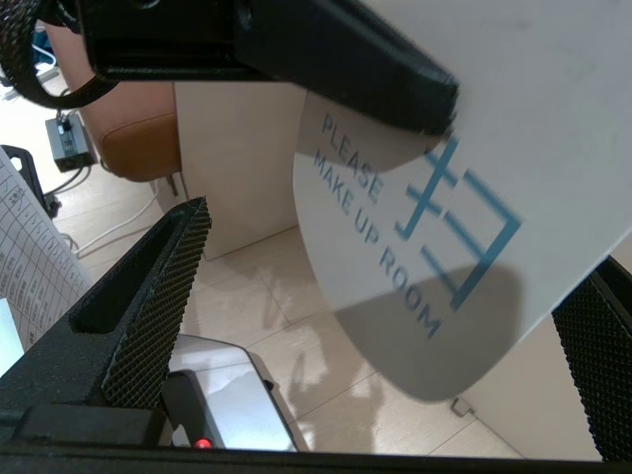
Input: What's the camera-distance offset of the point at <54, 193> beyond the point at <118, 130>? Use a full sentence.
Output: Along the optical axis, the point at <54, 193> is offset behind the point at <118, 130> by 0.484 metres.
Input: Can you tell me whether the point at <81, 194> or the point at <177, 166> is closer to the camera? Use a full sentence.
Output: For the point at <81, 194> versus the point at <177, 166>, closer to the camera is the point at <177, 166>.
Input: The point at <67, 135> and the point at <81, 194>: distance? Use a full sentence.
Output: The Euclidean distance from the point at <67, 135> to the point at <81, 194> measures 0.237 metres.
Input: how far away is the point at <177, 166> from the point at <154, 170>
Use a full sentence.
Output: A string stretched from the point at <154, 170> to the point at <177, 166> would measure 0.046 metres.
